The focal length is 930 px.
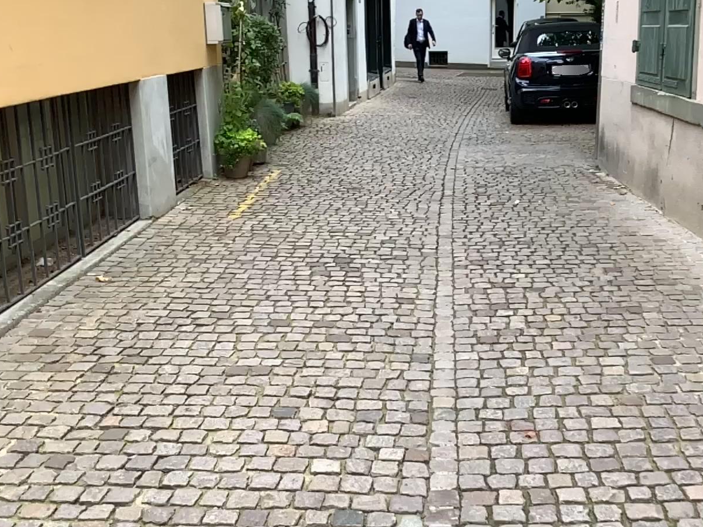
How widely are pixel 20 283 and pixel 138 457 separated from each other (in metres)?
2.03

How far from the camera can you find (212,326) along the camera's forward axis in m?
4.47

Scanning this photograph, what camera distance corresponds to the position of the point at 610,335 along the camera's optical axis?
4174 millimetres

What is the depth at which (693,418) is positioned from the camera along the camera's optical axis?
3.26 meters

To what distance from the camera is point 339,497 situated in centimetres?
290

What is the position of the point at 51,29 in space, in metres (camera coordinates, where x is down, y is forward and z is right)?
(-1.25, 5.09, -1.60)

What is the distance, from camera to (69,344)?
167 inches

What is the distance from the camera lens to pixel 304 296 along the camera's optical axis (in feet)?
16.2

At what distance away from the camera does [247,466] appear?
10.2 feet

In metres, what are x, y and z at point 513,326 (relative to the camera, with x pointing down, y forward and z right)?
(0.30, 4.38, 0.77)

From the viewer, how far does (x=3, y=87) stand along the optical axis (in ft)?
14.7

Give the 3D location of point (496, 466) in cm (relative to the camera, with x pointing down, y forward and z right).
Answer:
(67, 305, 48)

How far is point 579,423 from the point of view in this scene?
10.9ft
